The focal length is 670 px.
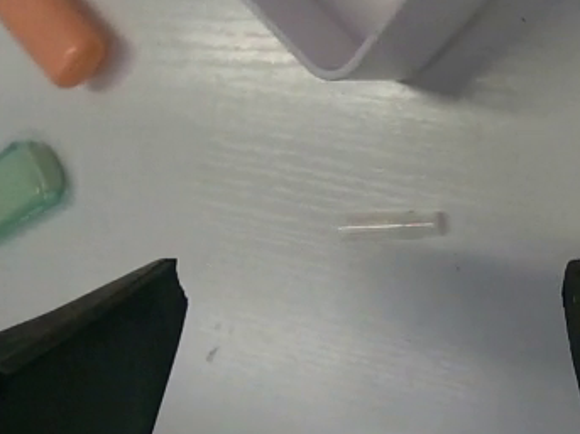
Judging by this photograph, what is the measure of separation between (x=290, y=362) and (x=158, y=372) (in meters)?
0.107

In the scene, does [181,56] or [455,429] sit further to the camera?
[181,56]

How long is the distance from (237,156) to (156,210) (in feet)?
0.129

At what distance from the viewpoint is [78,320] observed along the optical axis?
11.2 centimetres

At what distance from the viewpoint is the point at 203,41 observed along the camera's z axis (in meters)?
0.239

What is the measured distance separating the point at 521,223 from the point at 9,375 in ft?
0.516

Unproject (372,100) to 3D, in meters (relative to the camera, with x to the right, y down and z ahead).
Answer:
(0.028, -0.039, 0.218)

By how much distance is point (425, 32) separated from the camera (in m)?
0.167

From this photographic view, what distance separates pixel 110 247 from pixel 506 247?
149 millimetres

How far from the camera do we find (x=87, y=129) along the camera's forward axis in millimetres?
264

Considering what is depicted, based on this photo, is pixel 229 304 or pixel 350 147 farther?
pixel 229 304

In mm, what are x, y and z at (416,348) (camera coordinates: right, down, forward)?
(43, 45, 224)

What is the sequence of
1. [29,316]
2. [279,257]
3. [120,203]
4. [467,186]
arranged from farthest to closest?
[29,316] → [120,203] → [279,257] → [467,186]

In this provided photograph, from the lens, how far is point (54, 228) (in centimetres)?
27.6

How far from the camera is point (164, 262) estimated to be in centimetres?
15.1

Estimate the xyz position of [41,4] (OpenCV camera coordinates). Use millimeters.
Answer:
(-86, -75, 244)

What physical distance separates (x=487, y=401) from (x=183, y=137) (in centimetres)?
14.1

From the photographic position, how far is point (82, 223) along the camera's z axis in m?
0.271

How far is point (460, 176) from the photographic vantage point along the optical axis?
0.688 feet

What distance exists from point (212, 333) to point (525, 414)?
0.116 m

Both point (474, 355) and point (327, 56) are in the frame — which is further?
point (474, 355)

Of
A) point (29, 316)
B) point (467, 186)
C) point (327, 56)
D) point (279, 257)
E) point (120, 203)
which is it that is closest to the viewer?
point (327, 56)

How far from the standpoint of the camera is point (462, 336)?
0.217 metres
